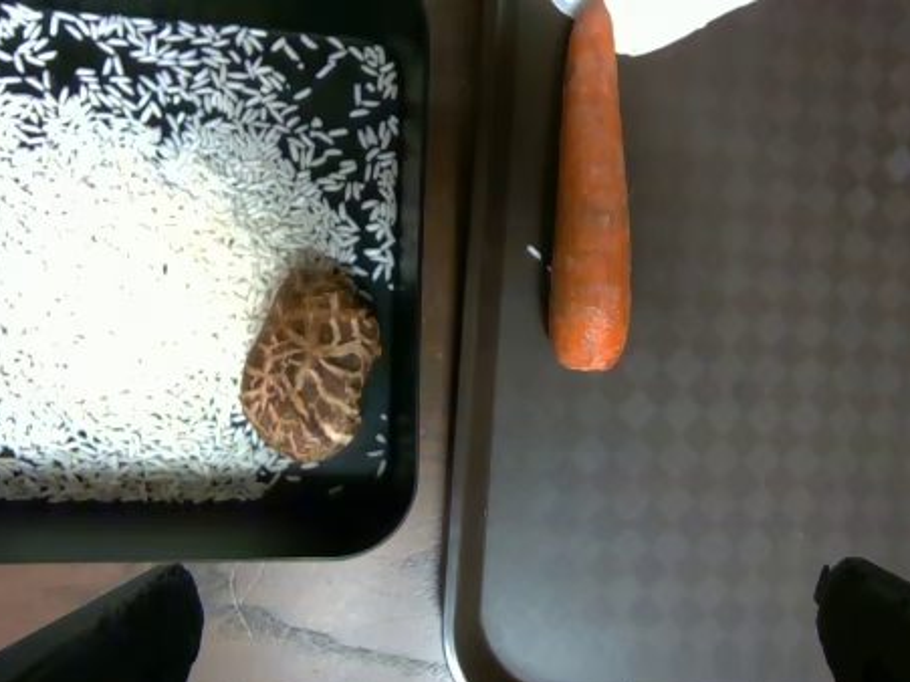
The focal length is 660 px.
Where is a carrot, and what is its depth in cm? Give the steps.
Location: (590, 305)
Edge pixels: (559, 185), (626, 185)
Size in pixels = 626 - 559 = 67 px
True size ≈ 2.3 cm
Depth = focal length · true size / size in pixels = 660 · 2.3 / 67 = 22.7 cm
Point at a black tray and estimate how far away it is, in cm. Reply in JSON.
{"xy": [325, 515], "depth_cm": 23.4}
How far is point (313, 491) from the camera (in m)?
0.236
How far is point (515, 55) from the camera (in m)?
0.244
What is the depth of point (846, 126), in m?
0.265
